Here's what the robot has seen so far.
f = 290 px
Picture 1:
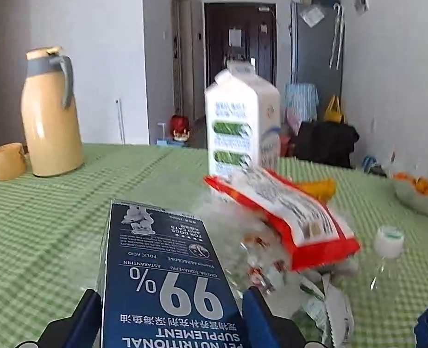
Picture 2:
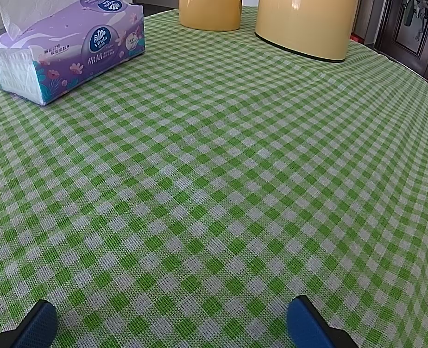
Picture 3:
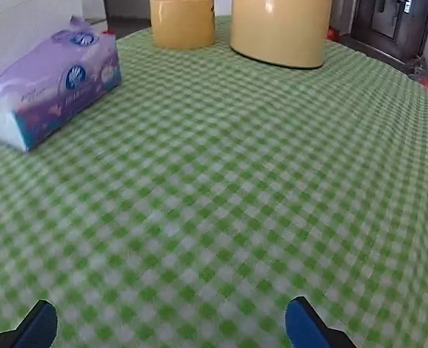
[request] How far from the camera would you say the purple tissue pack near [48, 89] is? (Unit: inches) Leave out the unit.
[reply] 7.6
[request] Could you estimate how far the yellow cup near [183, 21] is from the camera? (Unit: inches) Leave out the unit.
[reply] 13.3
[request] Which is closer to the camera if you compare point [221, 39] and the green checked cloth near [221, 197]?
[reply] green checked cloth near [221, 197]
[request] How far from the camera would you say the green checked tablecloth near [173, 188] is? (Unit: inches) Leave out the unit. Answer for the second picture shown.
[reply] 5.6
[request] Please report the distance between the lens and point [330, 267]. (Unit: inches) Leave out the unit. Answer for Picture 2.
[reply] 4.7
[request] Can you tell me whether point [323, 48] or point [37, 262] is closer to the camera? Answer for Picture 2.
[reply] point [37, 262]
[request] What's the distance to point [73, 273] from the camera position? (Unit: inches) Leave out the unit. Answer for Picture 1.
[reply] 12.0
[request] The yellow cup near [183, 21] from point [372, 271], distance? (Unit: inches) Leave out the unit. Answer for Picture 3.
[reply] 13.6
